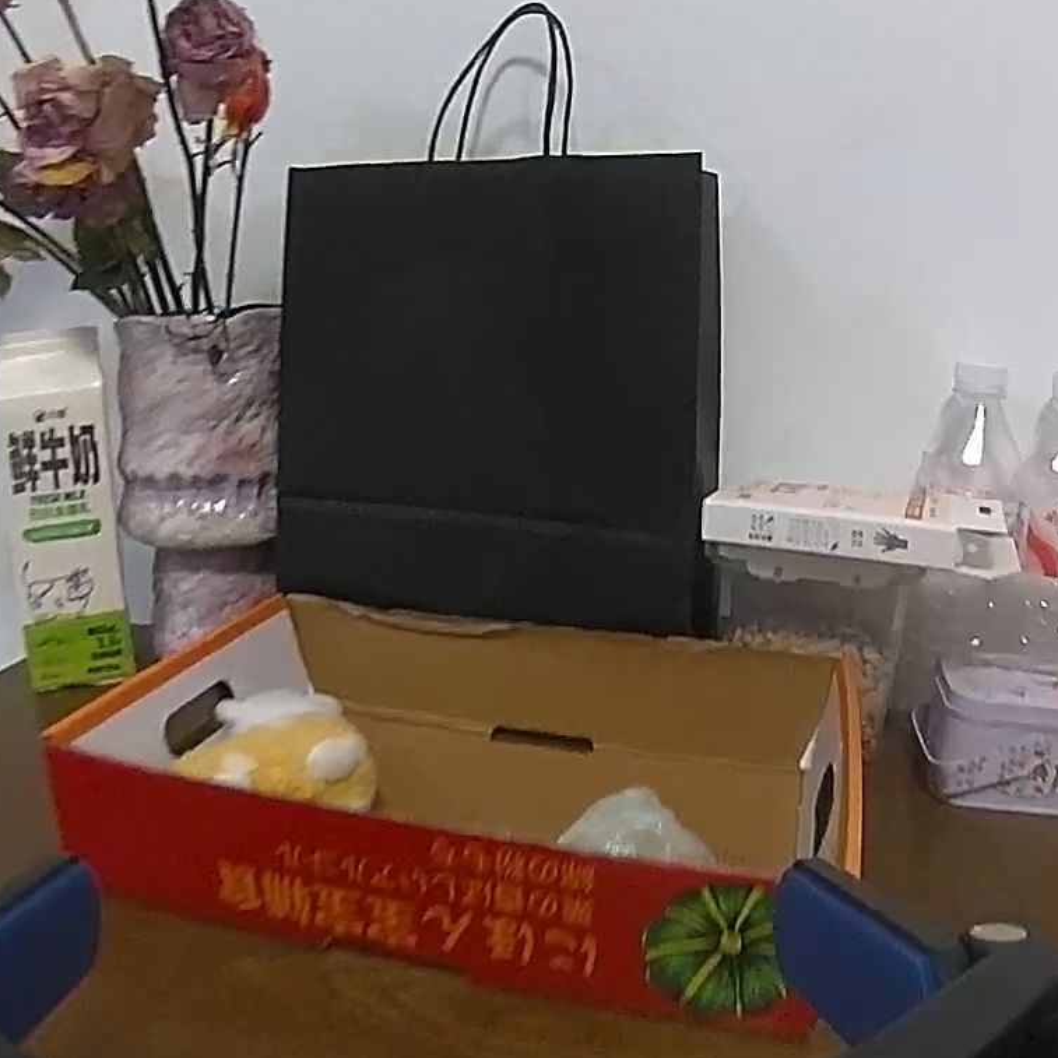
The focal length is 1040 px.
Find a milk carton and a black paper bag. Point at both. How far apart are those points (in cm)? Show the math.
Milk carton: at (62, 530), depth ≈ 63.8 cm
Black paper bag: at (502, 397), depth ≈ 55.9 cm
Gap in the image plane ≈ 28.5 cm
Depth gap = 63.8 − 55.9 = 7.9 cm
Total distance = √(gap in the image plane² + depth gap²) = √(28.5² + 7.9²) = 29.6 cm
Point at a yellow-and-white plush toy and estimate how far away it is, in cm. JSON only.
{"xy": [292, 749], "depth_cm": 45.5}
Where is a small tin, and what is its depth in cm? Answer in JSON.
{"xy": [1019, 747], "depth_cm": 48.0}
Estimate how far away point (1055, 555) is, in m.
0.523
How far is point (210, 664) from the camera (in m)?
0.540
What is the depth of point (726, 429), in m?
0.628
